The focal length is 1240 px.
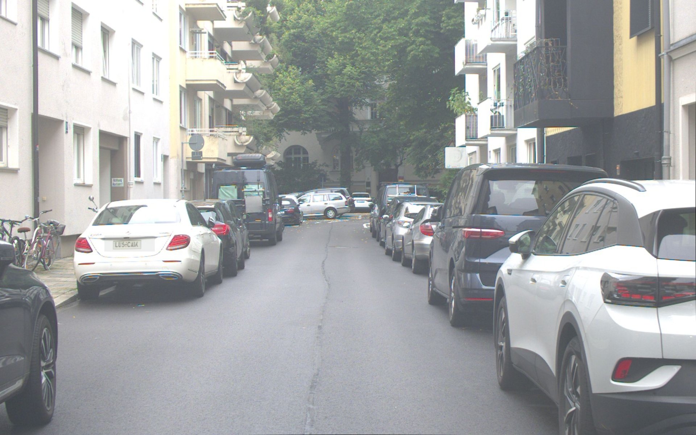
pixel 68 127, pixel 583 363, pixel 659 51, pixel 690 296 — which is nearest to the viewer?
pixel 690 296

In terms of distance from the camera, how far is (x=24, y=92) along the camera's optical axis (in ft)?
79.2

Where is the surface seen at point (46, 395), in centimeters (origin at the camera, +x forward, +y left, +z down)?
(784, 189, 114)

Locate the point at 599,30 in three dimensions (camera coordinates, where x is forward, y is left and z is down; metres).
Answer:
(24.07, -4.92, -3.52)

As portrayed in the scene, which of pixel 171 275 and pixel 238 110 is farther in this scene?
pixel 238 110

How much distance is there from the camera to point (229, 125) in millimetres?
55416

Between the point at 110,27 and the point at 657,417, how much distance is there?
90.5 feet

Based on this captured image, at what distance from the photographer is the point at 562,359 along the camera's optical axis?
7334 mm

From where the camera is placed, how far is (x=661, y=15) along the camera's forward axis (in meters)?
22.2

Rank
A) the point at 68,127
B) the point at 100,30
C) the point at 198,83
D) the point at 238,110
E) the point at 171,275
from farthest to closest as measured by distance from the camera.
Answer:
1. the point at 238,110
2. the point at 198,83
3. the point at 100,30
4. the point at 68,127
5. the point at 171,275

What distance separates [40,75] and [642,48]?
11916 mm

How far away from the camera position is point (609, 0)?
2405 cm

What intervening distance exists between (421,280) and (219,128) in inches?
953

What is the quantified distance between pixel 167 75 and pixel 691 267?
3639cm

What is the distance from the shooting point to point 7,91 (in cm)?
2300

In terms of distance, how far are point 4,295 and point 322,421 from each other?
2.39 meters

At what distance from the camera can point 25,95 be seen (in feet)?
79.1

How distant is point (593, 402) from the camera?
6660 mm

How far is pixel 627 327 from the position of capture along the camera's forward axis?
20.3 ft

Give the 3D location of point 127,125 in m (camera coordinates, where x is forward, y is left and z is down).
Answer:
(34.05, 5.98, -2.39)

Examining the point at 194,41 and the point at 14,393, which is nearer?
the point at 14,393

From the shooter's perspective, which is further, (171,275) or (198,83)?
(198,83)

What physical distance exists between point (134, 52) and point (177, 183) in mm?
9161
